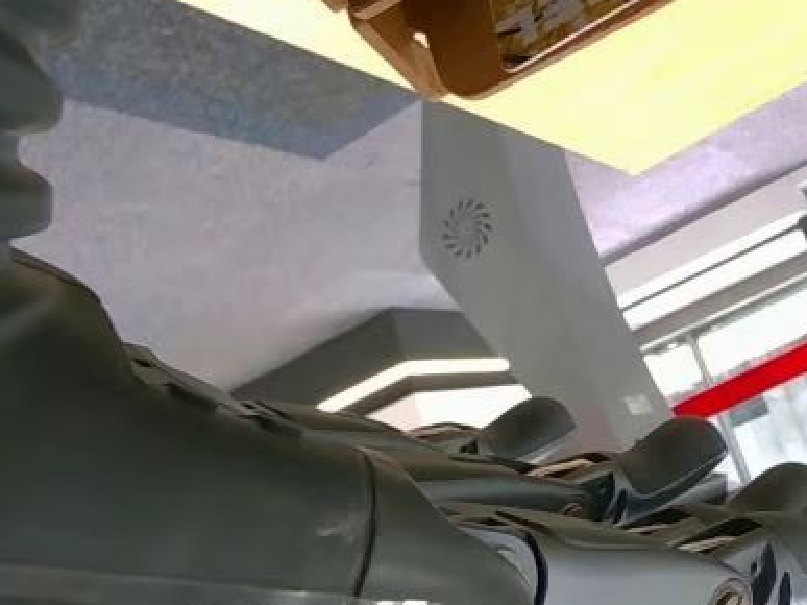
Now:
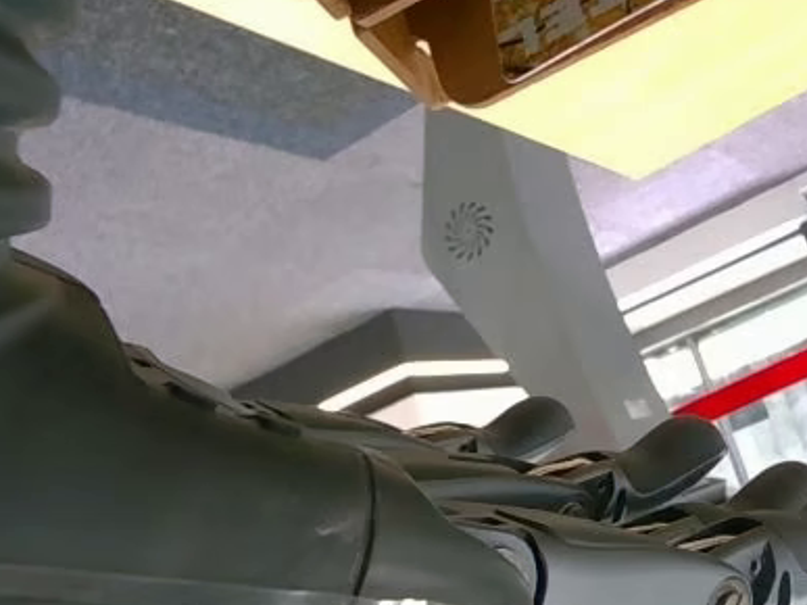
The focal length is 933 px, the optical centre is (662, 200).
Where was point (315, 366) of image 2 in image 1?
[315, 366]
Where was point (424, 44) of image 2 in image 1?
[421, 36]
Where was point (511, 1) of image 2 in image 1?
out of view
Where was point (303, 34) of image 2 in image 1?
[300, 29]
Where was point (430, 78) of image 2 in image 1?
[428, 69]
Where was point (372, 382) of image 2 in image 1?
[371, 382]
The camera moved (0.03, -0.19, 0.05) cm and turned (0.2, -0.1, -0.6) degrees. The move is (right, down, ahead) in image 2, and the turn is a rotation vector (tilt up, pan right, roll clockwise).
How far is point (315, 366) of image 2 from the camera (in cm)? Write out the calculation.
In image 1: (315, 366)
Lens distortion: small
Without the rotation = (315, 366) rotated by (-0.2, 0.1, 0.6) degrees = (315, 366)
Shift in x = 315 - 315 = 0 px, too small to triangulate
Depth ≈ 351.0 cm
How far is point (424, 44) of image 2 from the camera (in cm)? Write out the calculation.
In image 1: (421, 36)
Lens distortion: small
Without the rotation = (421, 36) rotated by (-0.2, 0.1, 0.6) degrees = (425, 37)
Shift in y = 37 - 44 = -7 px, too small to triangulate
Depth ≈ 23.8 cm
